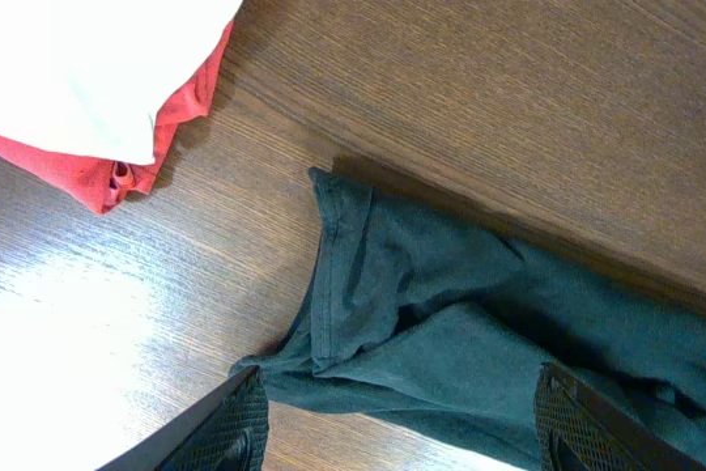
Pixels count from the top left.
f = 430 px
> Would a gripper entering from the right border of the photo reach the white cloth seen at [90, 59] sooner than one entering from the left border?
no
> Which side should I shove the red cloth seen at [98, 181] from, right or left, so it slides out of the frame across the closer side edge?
right
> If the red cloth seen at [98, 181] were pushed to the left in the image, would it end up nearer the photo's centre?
no
